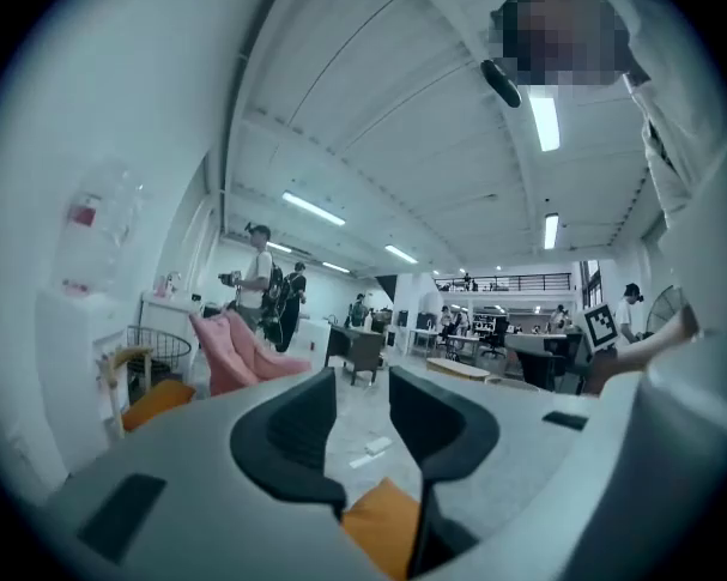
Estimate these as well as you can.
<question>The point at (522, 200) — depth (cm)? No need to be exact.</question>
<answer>202 centimeters</answer>
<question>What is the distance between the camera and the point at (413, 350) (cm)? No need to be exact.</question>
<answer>518 centimeters</answer>
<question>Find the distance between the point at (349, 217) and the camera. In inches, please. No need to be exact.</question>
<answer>143 inches</answer>
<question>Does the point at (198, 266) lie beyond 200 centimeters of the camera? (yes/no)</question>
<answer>Yes</answer>
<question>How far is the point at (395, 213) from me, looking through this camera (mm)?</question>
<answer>2852 millimeters</answer>
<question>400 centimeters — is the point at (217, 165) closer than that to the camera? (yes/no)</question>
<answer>Yes</answer>
